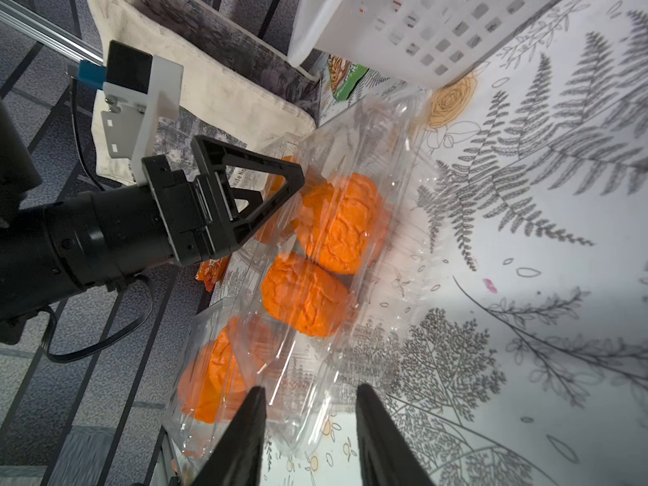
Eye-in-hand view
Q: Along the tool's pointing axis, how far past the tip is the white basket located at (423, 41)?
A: 0.136 meters.
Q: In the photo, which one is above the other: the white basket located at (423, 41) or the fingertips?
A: The white basket located at (423, 41).
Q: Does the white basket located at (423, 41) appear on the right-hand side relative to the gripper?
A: Yes.
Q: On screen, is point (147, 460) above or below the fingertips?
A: Below.
